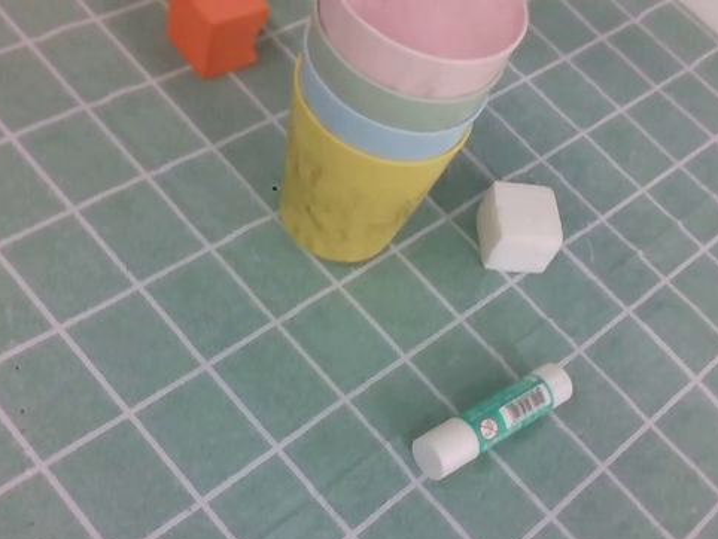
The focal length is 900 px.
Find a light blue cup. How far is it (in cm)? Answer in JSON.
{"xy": [371, 137], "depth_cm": 34.4}
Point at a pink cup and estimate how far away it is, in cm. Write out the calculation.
Location: (422, 48)
Edges: (337, 49), (513, 49)
Apparent size = 513 − 337 = 176 px
Physical size ≈ 6.2 cm
Depth = focal length × physical size ÷ apparent size = 900 × 6.2 ÷ 176 = 31.7 cm
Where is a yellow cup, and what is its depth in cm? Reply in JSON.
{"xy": [349, 200], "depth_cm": 38.0}
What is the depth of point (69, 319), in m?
0.385
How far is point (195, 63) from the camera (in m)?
0.471
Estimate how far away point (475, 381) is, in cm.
42.4
